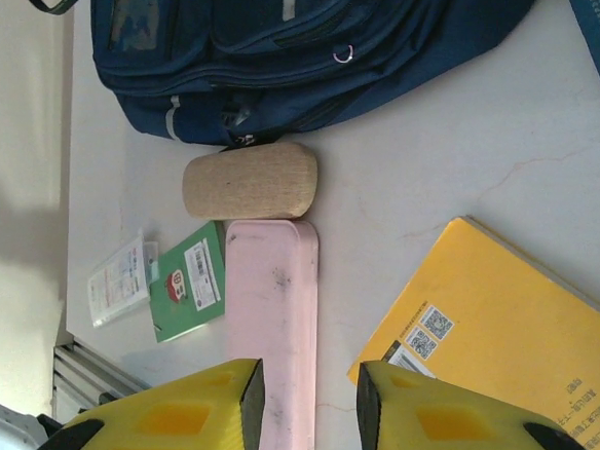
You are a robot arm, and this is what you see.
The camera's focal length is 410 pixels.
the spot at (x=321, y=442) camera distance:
32.1 centimeters
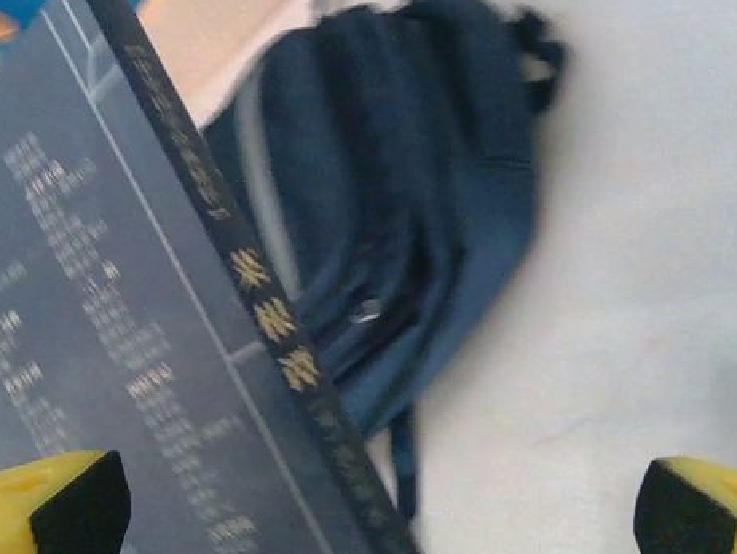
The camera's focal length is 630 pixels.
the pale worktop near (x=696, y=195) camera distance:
29.4 centimeters
